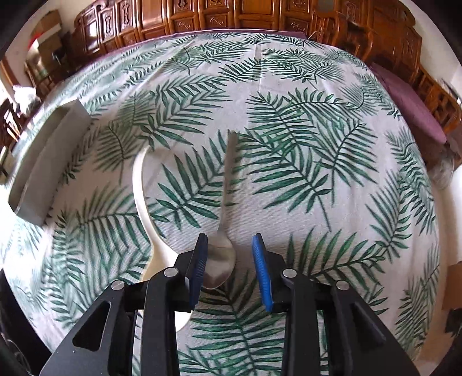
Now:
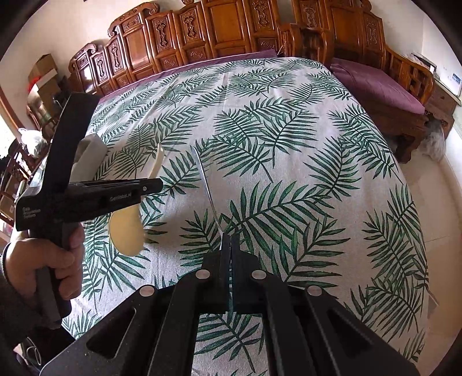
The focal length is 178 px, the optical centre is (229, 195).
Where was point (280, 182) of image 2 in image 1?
[339, 232]
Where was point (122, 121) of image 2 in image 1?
[117, 83]
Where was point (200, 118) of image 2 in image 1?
[225, 96]
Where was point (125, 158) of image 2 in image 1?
[110, 140]
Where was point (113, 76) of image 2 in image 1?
[119, 33]
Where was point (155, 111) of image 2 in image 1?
[161, 75]
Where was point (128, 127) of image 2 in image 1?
[122, 93]
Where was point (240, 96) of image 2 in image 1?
[281, 77]
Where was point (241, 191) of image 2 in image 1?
[289, 239]
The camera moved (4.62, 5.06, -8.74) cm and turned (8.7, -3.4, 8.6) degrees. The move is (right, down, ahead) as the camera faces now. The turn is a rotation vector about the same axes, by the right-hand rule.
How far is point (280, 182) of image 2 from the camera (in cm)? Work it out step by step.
In image 1: (339, 232)
Lens distortion: too large to triangulate
Depth by eye: about 20.5 cm
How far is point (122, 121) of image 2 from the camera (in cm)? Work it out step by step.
In image 1: (117, 83)
Lens distortion: too large to triangulate
Depth by eye: about 40.2 cm
